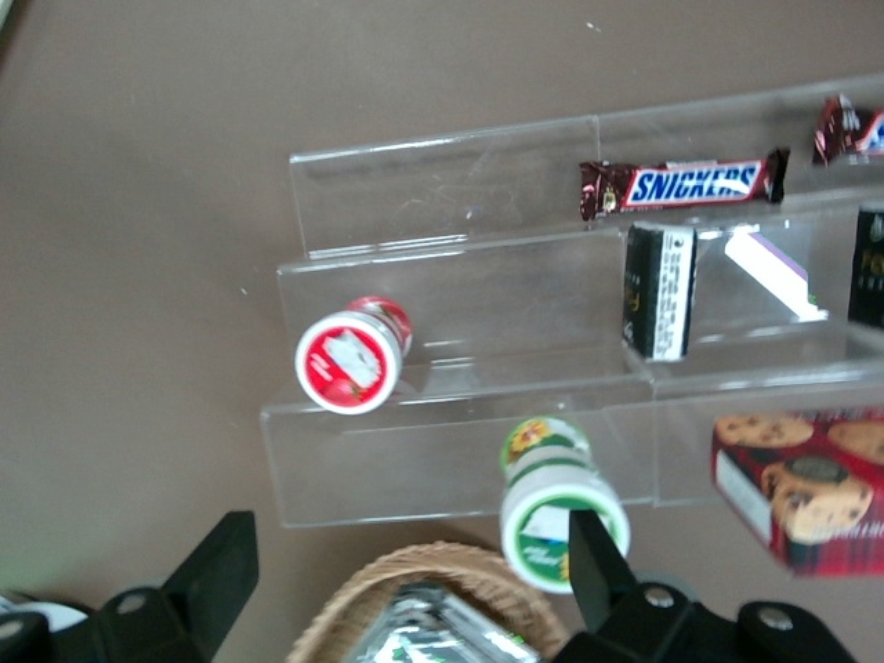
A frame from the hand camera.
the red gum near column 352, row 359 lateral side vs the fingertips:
left
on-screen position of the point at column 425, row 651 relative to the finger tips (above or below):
below
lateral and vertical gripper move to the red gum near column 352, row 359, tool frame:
left 1.7 in, up 0.8 in
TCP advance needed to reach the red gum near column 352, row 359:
5.3 in
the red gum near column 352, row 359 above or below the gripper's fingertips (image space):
above
